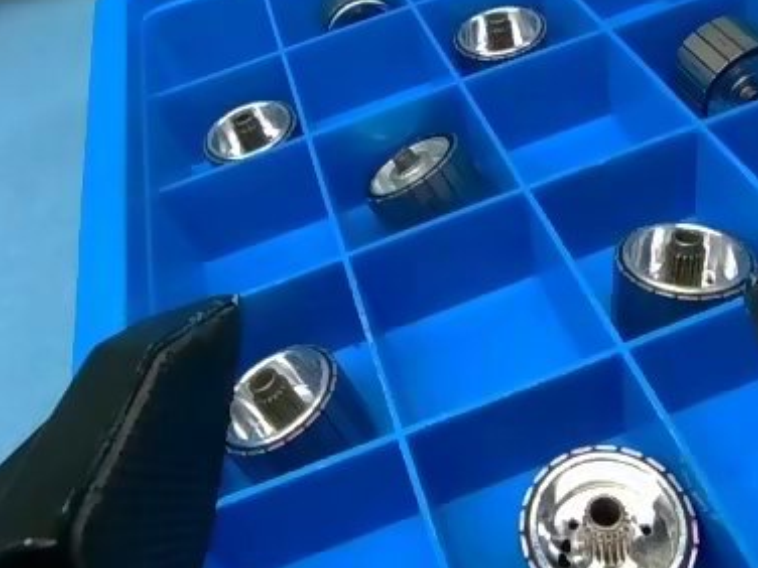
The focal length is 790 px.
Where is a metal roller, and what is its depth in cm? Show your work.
Position in the image: (607, 518)
Endpoints: (523, 548), (698, 548)
Apparent span = 698 − 523 = 175 px
True span ≈ 3.4 cm
Depth = focal length × true span / apparent span = 790 × 3.4 / 175 = 15.3 cm
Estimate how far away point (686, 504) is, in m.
0.157
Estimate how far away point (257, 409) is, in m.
0.199
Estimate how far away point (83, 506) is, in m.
0.062
